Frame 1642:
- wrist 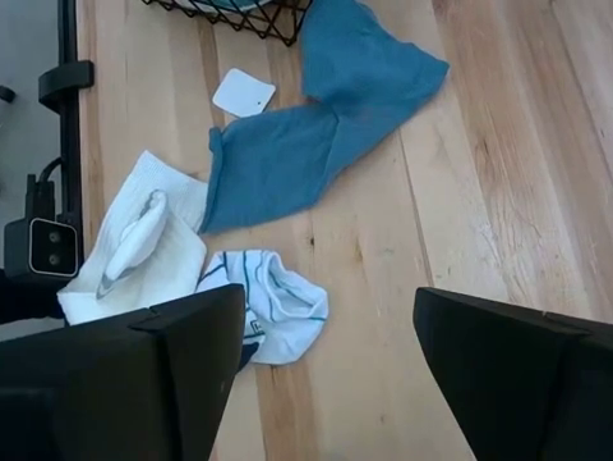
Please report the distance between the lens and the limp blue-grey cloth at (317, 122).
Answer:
roughly 31.5 centimeters
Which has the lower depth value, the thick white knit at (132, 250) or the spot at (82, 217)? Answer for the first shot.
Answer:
the thick white knit at (132, 250)
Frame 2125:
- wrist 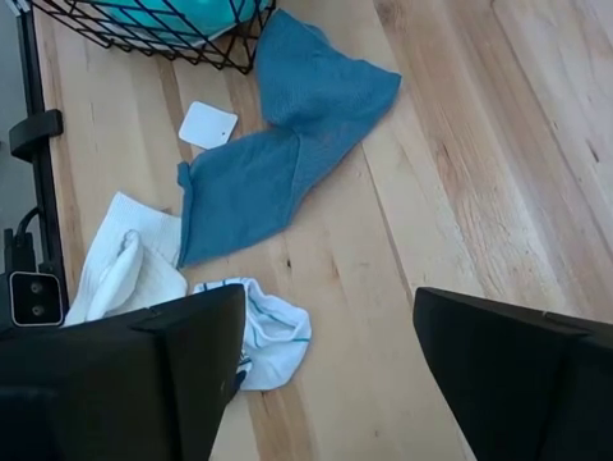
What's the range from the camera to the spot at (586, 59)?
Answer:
roughly 28.6 centimeters
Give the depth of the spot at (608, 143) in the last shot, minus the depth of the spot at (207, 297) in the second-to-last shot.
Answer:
18.2 centimeters
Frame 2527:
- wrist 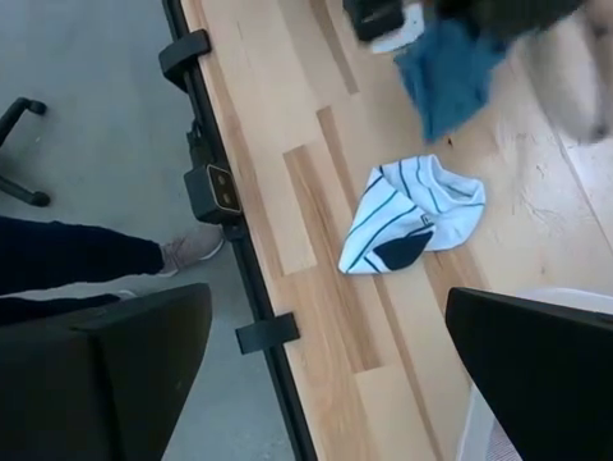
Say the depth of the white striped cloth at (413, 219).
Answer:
roughly 34.6 centimeters
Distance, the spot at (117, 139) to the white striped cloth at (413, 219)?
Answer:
roughly 140.5 centimeters
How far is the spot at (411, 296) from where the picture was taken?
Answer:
roughly 35.4 centimeters
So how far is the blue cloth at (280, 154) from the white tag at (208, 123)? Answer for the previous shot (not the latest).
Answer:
roughly 7.5 centimeters
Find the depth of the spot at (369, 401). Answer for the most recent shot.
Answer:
roughly 35.6 centimeters
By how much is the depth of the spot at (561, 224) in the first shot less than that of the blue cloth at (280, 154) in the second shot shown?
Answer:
4.6 centimeters
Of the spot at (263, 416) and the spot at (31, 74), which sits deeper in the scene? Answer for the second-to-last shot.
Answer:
the spot at (31, 74)
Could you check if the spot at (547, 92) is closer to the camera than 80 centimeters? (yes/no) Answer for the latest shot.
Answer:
yes
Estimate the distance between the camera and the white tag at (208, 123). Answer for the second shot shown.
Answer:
roughly 34.6 centimeters
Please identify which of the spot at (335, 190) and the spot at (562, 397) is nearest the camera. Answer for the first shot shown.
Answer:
the spot at (562, 397)
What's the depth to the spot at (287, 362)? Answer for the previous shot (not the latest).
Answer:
roughly 28.5 centimeters
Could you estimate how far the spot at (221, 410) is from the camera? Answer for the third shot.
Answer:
roughly 124.0 centimeters
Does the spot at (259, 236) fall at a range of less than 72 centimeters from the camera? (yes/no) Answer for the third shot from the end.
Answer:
yes
